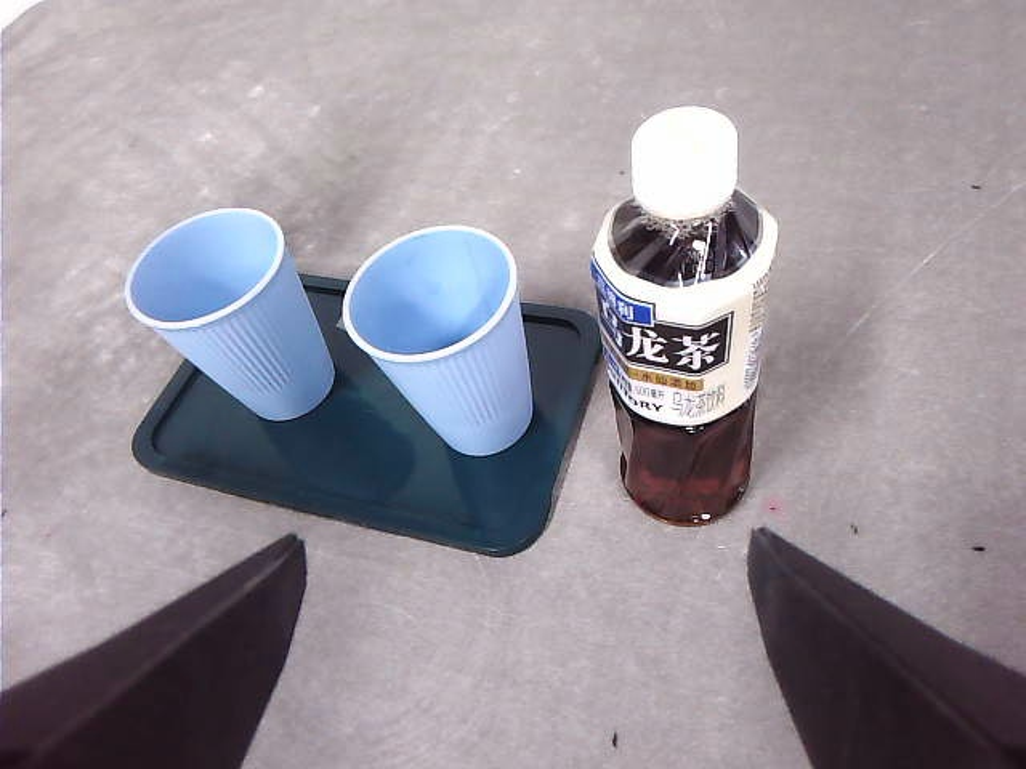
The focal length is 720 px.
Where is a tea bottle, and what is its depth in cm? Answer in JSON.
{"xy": [685, 337], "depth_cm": 23.8}
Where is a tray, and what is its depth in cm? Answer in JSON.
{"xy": [371, 465], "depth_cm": 41.0}
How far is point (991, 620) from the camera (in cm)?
31.2
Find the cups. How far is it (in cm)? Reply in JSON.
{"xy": [233, 313], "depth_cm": 35.2}
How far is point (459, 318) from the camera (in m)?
0.394
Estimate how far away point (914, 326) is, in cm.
40.2
